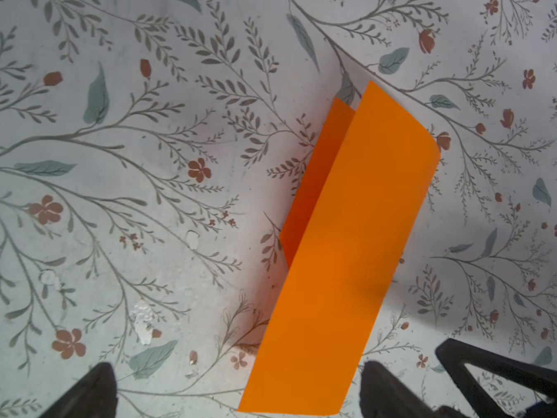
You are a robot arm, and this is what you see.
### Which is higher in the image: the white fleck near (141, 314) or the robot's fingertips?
The white fleck near (141, 314).

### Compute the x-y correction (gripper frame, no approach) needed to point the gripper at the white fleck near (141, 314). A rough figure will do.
Left: 61 mm / down: 42 mm.

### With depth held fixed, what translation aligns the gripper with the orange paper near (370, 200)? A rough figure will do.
Right: 84 mm / up: 19 mm.

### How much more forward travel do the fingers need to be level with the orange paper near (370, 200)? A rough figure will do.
100 mm.

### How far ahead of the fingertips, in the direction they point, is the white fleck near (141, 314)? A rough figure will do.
73 mm.

